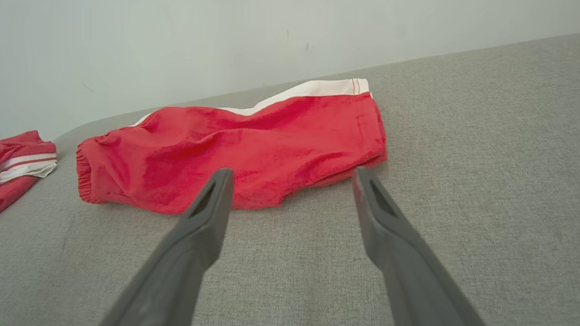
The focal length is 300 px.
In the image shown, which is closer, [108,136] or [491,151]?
[491,151]

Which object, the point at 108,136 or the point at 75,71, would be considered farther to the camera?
the point at 75,71

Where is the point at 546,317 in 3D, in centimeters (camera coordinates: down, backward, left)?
(7.6, -14.2, -12.5)

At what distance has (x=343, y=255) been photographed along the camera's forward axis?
0.196m

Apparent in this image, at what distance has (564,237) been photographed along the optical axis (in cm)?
16.6

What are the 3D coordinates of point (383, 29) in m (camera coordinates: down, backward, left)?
(-0.242, -0.525, -0.169)

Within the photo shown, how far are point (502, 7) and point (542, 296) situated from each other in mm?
508

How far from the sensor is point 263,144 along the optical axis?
0.255 metres

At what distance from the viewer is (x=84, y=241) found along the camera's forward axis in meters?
0.278

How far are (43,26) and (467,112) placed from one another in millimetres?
845

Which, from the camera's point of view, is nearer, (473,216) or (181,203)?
(473,216)

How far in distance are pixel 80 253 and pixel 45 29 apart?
0.646 meters

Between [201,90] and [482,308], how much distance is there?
64.4 centimetres

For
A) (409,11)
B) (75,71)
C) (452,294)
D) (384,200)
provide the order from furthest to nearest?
(75,71)
(409,11)
(384,200)
(452,294)

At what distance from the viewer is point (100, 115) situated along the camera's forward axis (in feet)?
2.553

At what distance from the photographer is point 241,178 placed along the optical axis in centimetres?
23.9

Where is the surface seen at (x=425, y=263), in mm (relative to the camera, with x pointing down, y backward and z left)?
(24, -71, -32)

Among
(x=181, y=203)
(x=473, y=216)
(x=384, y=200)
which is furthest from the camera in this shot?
(x=181, y=203)

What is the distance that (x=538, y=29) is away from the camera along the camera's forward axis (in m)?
0.472

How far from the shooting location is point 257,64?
0.610 meters

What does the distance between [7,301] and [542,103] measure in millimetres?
493

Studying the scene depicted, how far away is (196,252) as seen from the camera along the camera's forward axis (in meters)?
0.078

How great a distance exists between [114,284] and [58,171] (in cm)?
25.9
